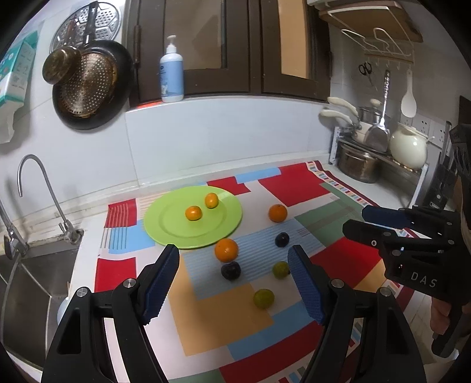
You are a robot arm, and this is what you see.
the dark fruit at pixel (229, 270)_width: 30 millimetres.
closer: the dark fruit at pixel (229, 270) or the green plate at pixel (167, 225): The dark fruit.
d(the green fruit at pixel (264, 298), the green plate at pixel (167, 225)): 251 millimetres.
more remote of the soap bottle at pixel (172, 61) and the green fruit at pixel (264, 298): The soap bottle.
